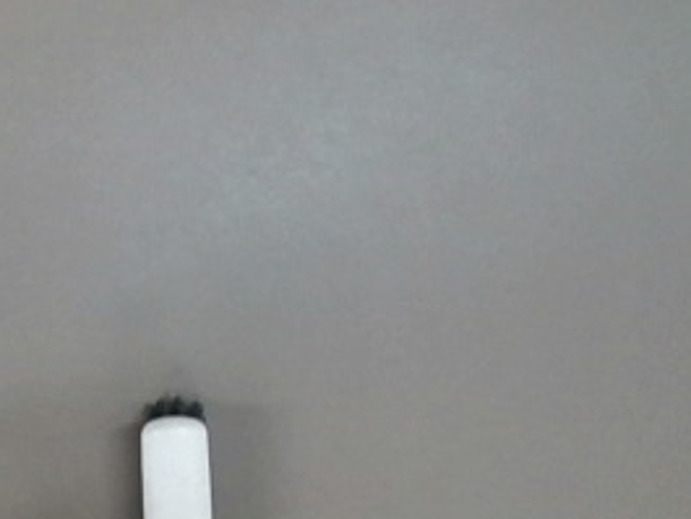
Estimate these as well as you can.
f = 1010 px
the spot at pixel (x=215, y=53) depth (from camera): 24in
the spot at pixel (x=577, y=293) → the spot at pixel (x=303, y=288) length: 7in
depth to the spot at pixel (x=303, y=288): 25in
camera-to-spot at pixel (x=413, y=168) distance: 25in
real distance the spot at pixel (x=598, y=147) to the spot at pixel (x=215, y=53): 9in
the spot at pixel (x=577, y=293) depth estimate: 26in
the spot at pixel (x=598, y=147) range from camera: 26in
